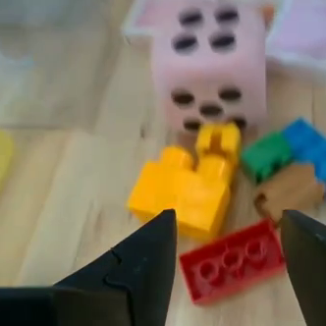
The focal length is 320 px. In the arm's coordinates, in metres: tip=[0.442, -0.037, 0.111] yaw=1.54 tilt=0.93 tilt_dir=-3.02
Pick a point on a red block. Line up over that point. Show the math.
Red block: at (231, 265)
Going straight down, the gripper lands at: (253, 287)
Error right in the image ≈ -0.013 m
Error up in the image ≈ 0.014 m
Image right, in the arm's axes = (cos(yaw), sin(yaw)) = (cos(1.54), sin(1.54)) = (0.031, 1.000)
Image up, in the arm's axes = (-sin(yaw), cos(yaw)) = (-1.000, 0.031)
Move = error right × image right + error up × image up = -0.013 × (0.031, 1.000) + 0.014 × (-1.000, 0.031) = (-0.014, -0.013) m
Goal = tip + move = (0.442, -0.037) + (-0.014, -0.013) = (0.428, -0.050) m
Distance to move = √((-0.014)² + (-0.013)²) = 0.019 m
Already lined up (within 0.02 m)? 0.019 < 0.02, so yes
